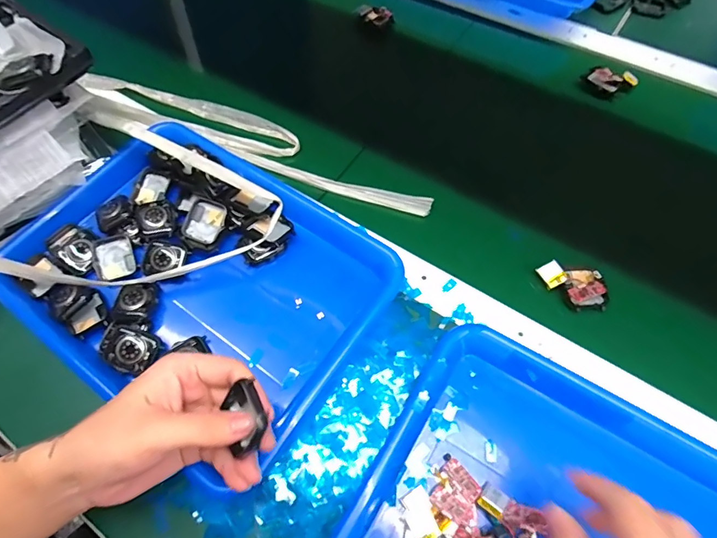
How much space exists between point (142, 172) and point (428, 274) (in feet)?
1.052

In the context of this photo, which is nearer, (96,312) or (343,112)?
(96,312)

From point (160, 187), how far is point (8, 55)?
0.540 ft

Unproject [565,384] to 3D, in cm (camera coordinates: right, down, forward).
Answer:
(16.2, 9.1, 35.6)

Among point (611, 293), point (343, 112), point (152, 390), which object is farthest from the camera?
point (343, 112)

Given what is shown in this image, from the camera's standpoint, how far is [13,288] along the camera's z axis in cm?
38.8

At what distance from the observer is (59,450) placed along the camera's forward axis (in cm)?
24.6

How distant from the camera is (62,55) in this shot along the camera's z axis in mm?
371

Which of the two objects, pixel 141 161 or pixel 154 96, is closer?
pixel 141 161

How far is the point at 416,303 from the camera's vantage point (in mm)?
410

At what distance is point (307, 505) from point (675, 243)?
61.9 centimetres

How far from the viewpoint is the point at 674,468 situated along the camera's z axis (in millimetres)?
339

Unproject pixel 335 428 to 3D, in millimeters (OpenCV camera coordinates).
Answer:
(-20, 131, 356)

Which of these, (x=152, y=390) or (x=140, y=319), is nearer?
(x=152, y=390)

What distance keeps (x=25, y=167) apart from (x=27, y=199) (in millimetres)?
33

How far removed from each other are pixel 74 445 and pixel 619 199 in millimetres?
713

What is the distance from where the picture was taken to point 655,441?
0.337m

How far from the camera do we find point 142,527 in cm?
32.1

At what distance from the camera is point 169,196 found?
0.447 meters

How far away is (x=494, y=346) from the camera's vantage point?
1.202 ft

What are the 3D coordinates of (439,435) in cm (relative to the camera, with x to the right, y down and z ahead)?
(6.4, 13.3, 35.3)

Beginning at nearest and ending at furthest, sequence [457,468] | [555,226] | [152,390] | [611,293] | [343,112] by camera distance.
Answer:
[152,390] < [457,468] < [611,293] < [343,112] < [555,226]

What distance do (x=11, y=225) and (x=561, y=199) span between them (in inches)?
28.09
